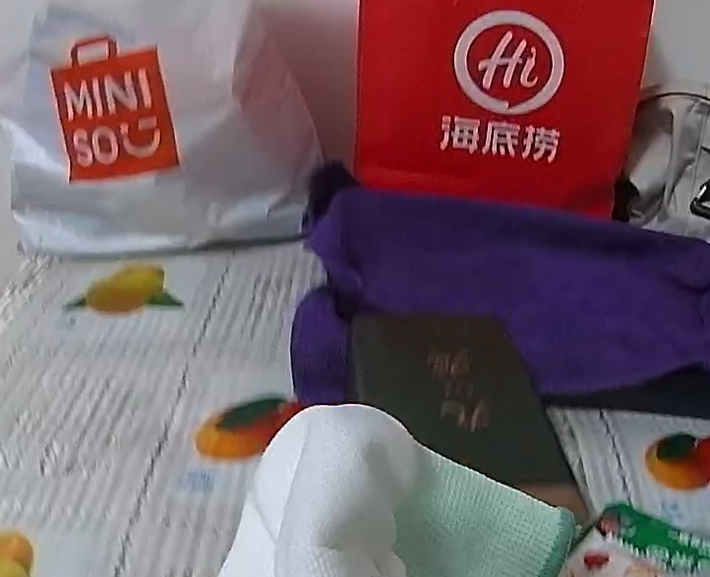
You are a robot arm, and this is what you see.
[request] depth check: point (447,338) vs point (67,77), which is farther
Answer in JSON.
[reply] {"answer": "point (67,77)"}
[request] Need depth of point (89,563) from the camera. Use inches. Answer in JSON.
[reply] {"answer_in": 8.9}
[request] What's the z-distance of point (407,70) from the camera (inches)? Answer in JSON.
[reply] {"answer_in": 17.7}
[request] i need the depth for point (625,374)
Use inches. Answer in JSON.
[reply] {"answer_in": 12.2}
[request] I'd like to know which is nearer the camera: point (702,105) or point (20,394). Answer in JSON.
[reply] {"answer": "point (20,394)"}
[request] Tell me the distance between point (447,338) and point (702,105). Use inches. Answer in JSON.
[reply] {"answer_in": 14.7}
